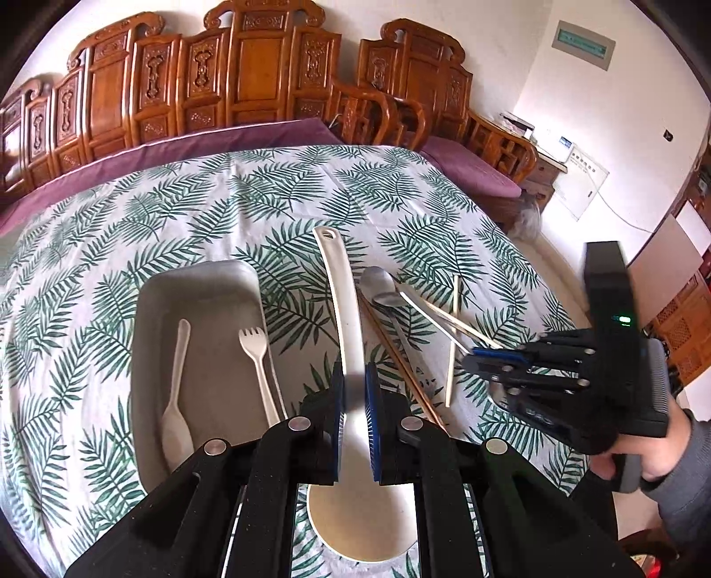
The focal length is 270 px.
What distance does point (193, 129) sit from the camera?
839mm

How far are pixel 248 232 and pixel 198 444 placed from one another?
0.899 feet

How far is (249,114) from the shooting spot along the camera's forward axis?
0.904 metres

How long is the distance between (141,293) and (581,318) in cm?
187.7

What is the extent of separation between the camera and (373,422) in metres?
0.082

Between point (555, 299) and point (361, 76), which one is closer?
point (555, 299)

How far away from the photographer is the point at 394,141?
846mm

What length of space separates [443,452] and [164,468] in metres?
0.207

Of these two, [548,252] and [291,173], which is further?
[548,252]

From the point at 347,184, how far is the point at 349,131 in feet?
1.880

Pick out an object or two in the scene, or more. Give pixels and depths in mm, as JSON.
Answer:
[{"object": "cream fork", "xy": [258, 369], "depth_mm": 223}, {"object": "cream serving spoon", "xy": [340, 303], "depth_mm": 132}, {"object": "grey tray", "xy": [213, 311], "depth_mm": 260}]

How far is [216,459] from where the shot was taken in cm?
6.0

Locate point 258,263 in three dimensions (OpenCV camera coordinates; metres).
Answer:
(-0.118, -0.048, 0.318)

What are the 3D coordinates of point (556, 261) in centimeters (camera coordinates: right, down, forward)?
(133.6, -27.4, 144.6)

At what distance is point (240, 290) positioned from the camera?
266mm

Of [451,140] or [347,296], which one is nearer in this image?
[347,296]

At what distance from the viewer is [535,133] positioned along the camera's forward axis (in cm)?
128.8

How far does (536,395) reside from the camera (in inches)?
5.59
